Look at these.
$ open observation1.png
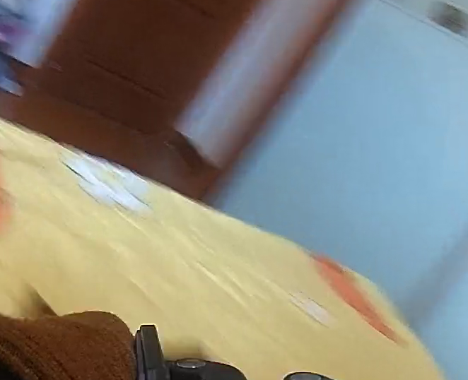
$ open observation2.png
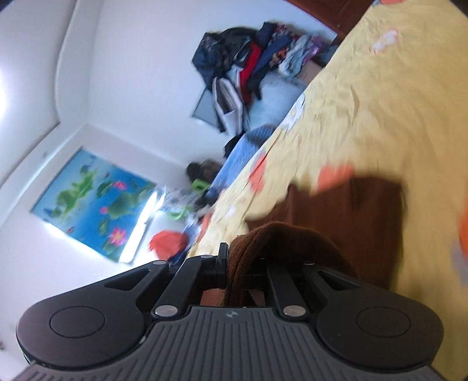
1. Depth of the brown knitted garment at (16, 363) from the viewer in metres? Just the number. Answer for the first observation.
0.09
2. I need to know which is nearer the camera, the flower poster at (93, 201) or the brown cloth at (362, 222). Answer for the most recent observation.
brown cloth
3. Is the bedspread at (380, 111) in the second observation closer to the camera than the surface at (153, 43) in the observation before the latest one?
Yes.
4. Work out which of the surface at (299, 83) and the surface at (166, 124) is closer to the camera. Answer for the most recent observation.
surface at (299, 83)
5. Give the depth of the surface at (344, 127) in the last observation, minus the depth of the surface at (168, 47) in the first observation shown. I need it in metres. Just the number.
-2.38
